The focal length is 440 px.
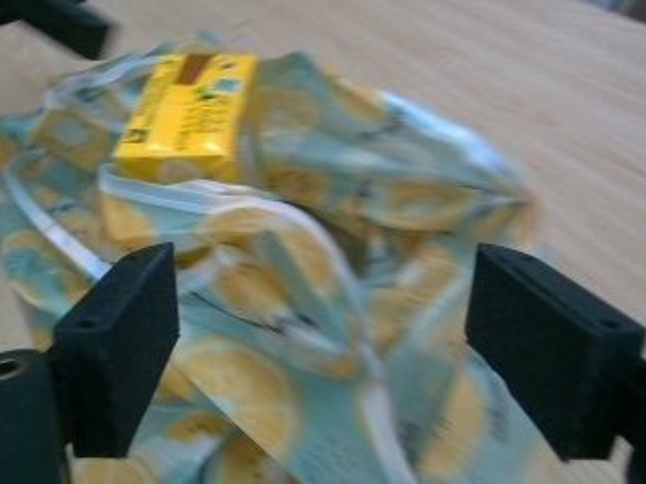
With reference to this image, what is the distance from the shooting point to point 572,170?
29.9cm

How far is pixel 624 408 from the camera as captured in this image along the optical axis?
71mm

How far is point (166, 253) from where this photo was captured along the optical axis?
0.091m

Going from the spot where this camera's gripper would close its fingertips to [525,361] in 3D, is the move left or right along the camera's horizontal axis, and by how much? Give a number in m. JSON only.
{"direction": "right", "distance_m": 0.038}

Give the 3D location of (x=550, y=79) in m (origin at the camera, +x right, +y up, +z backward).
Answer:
(0.180, 0.130, -0.364)

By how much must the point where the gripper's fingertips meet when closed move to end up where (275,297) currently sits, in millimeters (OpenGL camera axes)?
(-15, -12, -36)

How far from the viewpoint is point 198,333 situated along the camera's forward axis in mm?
152

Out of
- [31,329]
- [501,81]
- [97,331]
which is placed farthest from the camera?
[501,81]

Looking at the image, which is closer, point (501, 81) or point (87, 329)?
point (87, 329)

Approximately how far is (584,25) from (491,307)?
440mm

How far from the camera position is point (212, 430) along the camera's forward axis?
0.543 feet

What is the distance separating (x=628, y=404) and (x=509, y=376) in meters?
0.021

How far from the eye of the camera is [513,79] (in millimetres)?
363

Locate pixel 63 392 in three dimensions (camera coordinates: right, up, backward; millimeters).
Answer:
(-39, -23, -62)

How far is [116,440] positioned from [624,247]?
283mm

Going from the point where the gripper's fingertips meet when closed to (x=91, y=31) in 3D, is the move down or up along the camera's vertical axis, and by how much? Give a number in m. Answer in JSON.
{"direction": "up", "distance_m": 0.098}

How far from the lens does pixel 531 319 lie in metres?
0.082

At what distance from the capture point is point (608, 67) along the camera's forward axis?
0.377 meters

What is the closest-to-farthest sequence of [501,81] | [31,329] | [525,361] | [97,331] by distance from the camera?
[97,331], [525,361], [31,329], [501,81]

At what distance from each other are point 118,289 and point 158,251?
0.054 ft

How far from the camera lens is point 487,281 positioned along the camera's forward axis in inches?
3.70

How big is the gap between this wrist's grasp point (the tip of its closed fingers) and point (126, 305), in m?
0.054

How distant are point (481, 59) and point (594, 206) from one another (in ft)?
0.556

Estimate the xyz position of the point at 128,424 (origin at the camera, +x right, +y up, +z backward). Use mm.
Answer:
(-32, -30, -68)

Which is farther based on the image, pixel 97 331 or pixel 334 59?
pixel 334 59

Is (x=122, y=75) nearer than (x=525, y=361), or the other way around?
(x=525, y=361)
